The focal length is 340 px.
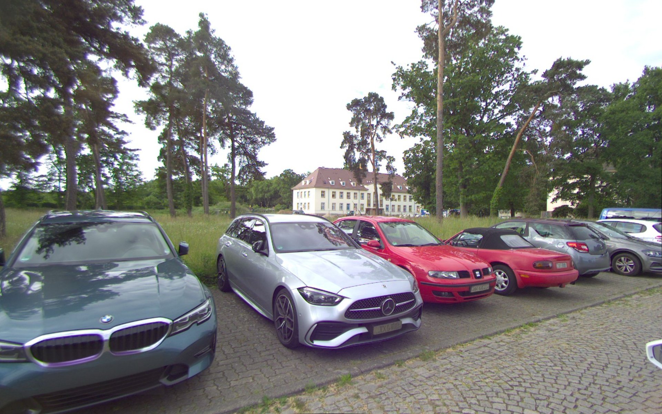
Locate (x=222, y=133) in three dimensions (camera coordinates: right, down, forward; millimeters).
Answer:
(-14240, -9408, 43668)

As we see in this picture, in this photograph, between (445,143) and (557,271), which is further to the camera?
(445,143)

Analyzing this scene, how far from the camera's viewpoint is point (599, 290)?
710 centimetres

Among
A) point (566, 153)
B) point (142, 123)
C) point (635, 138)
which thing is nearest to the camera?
point (142, 123)

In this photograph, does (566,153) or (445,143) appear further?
(566,153)

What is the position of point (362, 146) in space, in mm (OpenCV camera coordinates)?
(5216, -10909, 61067)

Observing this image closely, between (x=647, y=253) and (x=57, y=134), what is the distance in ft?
50.2

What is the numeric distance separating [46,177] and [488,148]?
93.9 m

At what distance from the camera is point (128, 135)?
4753 centimetres

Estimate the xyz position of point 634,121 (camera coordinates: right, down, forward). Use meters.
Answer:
(45.73, -12.88, 51.64)

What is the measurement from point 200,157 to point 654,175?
58931mm

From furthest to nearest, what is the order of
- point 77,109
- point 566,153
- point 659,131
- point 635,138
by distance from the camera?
point 659,131 > point 566,153 > point 635,138 > point 77,109

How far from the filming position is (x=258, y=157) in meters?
48.7

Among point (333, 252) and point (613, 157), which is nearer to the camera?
point (333, 252)

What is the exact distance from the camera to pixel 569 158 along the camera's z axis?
49619 mm

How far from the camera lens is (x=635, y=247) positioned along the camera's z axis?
9.18m

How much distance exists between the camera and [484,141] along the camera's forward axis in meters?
45.7

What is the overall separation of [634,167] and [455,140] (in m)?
26.8

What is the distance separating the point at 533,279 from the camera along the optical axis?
627 cm

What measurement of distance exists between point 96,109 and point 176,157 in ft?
151

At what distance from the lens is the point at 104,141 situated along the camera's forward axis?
47.4 metres

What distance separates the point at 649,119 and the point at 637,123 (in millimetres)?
6922

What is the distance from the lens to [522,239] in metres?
7.64
